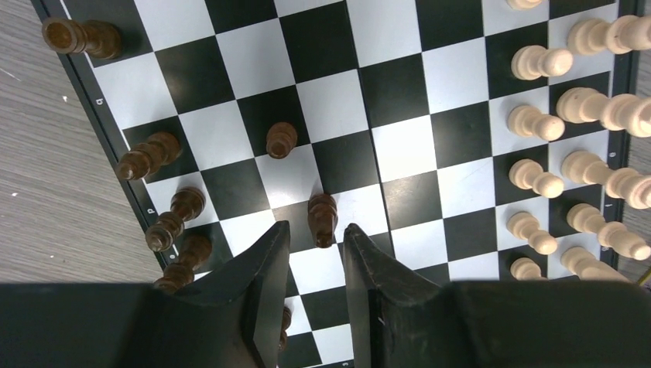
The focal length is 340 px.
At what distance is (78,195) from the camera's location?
0.20 metres

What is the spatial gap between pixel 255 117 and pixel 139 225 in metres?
0.11

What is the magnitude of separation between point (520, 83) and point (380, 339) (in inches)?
6.55

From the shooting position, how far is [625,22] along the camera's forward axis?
141 mm

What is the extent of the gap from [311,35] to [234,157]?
73 millimetres

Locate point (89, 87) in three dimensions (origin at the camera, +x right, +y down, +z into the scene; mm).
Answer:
(-119, -49, 166)

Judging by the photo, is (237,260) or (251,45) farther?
(251,45)

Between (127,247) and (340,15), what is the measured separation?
19.1 cm

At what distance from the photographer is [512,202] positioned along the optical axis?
0.20 metres

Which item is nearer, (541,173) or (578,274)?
(541,173)

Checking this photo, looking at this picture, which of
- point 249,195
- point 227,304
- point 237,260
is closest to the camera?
point 227,304

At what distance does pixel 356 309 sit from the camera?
9.3 centimetres

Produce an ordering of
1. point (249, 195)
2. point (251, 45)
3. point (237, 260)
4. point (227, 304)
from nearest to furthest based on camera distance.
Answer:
point (227, 304) < point (237, 260) < point (251, 45) < point (249, 195)

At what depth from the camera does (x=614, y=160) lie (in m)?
0.19

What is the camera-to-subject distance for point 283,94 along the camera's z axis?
17.0cm

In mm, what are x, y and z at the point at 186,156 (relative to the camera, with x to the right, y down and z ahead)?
(-75, -15, 179)

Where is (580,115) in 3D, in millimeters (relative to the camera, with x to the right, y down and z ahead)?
(126, -34, 166)

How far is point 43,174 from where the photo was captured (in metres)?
0.20

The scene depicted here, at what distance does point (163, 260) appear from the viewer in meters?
0.20

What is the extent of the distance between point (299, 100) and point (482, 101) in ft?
0.31

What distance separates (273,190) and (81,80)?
0.363 feet

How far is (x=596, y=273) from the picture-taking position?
190 mm
